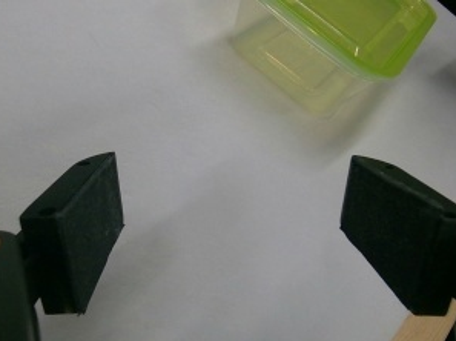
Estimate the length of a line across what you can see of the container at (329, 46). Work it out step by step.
True size ≈ 10.3 cm
Opposite edges: (244, 57), (410, 57)
Size in the image = 410 - 244 = 166 px
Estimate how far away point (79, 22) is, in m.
0.189
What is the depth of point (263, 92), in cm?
21.7
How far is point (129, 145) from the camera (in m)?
0.158
